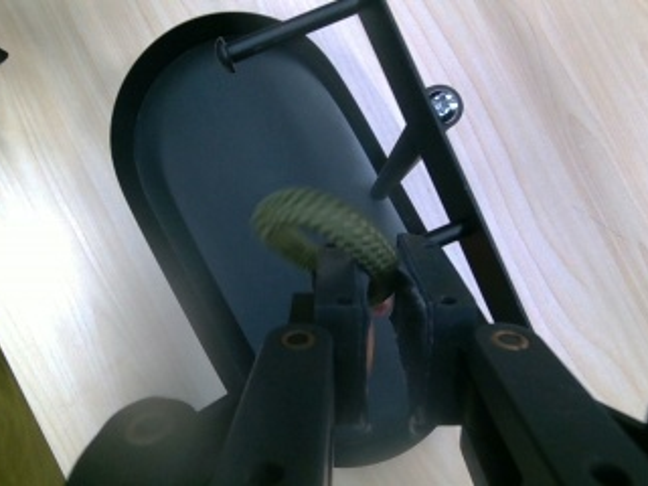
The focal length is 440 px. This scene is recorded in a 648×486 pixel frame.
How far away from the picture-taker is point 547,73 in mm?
293

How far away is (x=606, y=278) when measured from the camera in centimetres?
29.3

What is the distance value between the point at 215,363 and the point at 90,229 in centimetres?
12.5

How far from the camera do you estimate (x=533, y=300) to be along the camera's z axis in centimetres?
29.5

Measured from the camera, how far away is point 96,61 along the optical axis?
303 mm

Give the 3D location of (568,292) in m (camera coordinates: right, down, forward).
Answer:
(0.167, 0.034, 0.294)

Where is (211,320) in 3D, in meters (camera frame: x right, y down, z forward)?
(-0.075, 0.052, 0.298)

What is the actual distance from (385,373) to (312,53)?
8.45 inches

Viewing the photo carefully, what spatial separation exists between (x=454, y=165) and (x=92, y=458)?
8.9 centimetres

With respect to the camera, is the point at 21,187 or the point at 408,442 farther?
the point at 21,187

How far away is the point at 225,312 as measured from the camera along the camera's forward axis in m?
0.299

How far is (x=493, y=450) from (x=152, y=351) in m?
0.282

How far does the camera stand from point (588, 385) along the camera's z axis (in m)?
0.295

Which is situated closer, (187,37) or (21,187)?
(187,37)

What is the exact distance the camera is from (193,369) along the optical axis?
30.2cm

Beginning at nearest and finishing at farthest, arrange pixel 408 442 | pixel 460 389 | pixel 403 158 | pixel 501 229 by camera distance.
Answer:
pixel 460 389 → pixel 403 158 → pixel 408 442 → pixel 501 229

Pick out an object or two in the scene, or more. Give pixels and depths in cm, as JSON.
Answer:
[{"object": "peg", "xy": [446, 237], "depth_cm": 9.3}]

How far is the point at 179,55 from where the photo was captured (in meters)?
0.297
